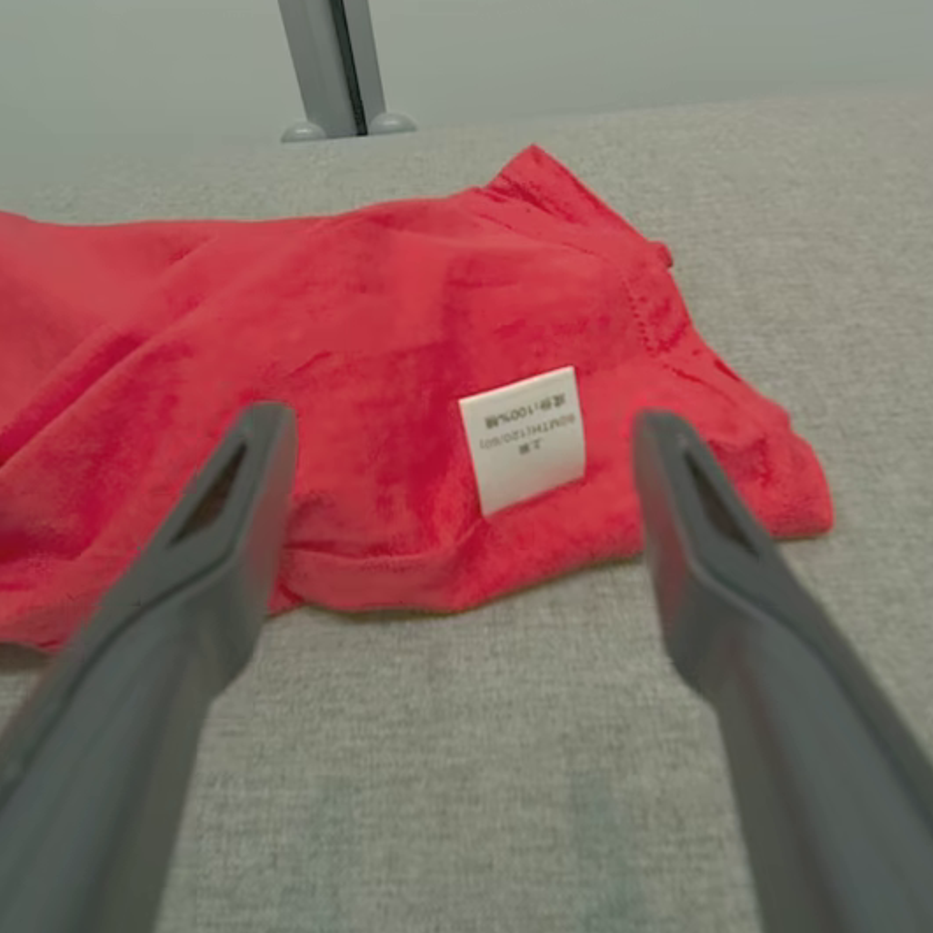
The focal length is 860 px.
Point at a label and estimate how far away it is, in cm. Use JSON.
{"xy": [520, 440], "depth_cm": 18.3}
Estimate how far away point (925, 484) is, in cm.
20.6
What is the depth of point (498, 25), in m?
0.636
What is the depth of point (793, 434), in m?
0.204
